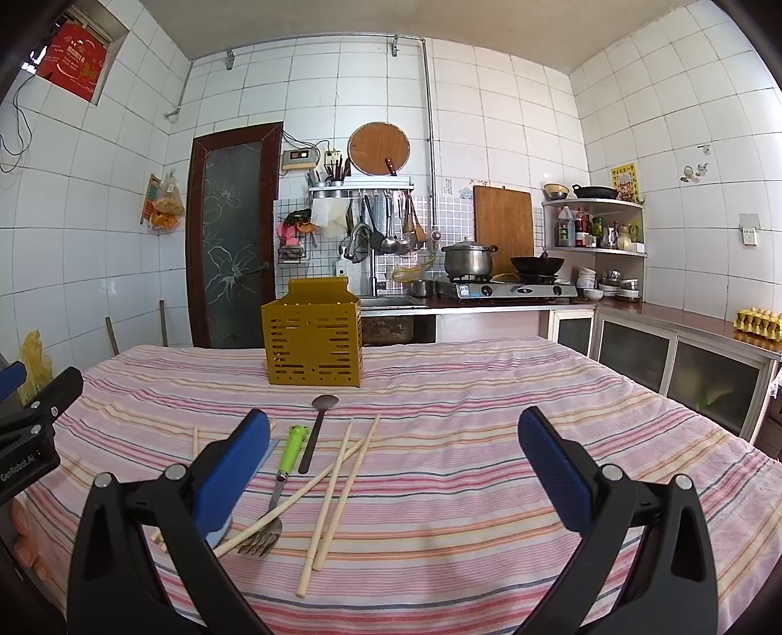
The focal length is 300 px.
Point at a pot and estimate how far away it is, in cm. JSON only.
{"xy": [467, 259], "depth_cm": 138.4}
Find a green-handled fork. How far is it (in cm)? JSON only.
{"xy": [291, 453], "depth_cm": 26.3}
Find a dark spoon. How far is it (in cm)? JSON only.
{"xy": [315, 430], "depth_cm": 31.7}
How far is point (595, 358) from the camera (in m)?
1.348
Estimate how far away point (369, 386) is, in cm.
45.3
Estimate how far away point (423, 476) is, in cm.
23.9
